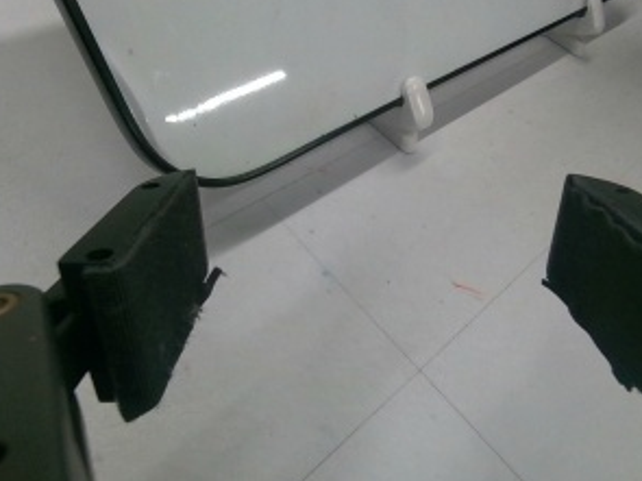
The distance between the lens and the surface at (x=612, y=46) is 322 mm.
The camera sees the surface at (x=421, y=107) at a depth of 205 mm.
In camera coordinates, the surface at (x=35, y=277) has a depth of 166 mm.
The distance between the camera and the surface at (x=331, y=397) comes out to 155 mm.
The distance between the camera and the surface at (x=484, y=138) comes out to 243 mm.
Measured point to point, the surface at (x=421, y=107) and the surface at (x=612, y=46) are 216 mm apart.
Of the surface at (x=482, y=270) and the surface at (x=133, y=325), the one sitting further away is the surface at (x=482, y=270).
